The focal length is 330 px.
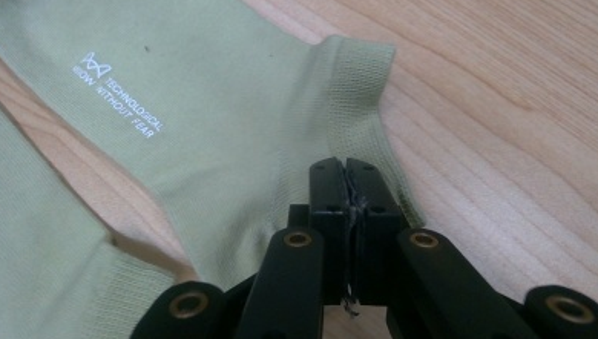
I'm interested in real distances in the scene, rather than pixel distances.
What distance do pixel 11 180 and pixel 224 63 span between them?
3.29 inches

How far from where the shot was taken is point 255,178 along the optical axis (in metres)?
0.095

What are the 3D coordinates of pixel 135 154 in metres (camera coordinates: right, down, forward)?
(-0.048, -0.005, 0.100)

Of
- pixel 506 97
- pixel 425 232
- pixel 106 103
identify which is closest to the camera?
pixel 425 232

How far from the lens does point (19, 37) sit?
12.6 cm

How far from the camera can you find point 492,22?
13.2cm

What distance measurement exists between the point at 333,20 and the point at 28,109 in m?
0.118

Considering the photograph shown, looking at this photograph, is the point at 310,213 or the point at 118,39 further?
the point at 118,39

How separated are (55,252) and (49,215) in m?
0.013

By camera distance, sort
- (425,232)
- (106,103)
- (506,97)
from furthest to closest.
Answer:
(506,97) → (106,103) → (425,232)

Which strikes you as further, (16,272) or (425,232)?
(16,272)

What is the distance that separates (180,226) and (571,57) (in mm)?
157

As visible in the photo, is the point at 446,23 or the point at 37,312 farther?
the point at 446,23

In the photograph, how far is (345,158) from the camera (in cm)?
9.8

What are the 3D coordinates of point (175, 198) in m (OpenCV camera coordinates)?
(-0.036, 0.009, 0.099)

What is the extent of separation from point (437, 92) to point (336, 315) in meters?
0.087

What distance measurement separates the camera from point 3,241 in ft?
0.360

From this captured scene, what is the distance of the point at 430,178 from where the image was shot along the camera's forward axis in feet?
0.378

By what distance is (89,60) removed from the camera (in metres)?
0.107

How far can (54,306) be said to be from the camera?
8.5 centimetres

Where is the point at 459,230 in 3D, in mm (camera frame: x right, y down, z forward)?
(54, 21, 110)

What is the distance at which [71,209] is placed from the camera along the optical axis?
11.2cm
